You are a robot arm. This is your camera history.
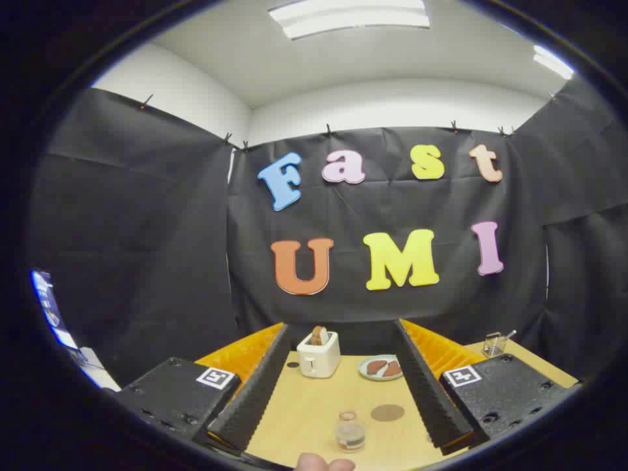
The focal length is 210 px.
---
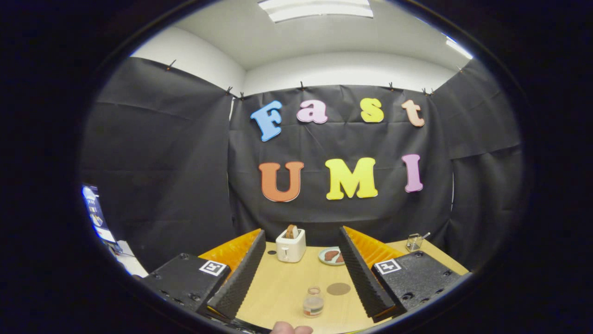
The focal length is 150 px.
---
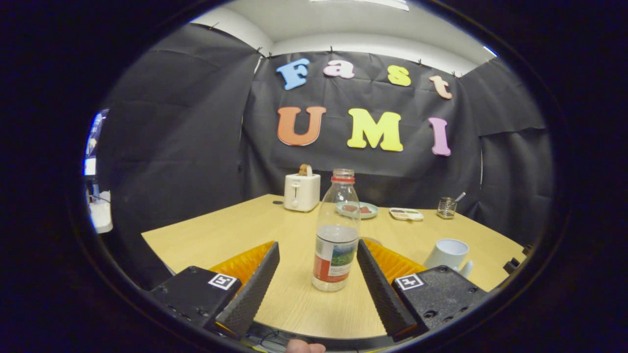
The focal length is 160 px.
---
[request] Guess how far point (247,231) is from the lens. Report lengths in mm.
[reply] 410mm
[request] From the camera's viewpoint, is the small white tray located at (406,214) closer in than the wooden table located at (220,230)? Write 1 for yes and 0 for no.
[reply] 0
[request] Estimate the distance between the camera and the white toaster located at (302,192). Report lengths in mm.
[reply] 633mm
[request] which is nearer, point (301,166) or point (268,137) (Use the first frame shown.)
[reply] Point (301,166)
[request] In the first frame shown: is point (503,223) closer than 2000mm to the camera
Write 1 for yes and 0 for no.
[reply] 1
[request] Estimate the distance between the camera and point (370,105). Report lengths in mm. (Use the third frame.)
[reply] 876mm
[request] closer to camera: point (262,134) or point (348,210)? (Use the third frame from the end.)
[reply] Point (348,210)
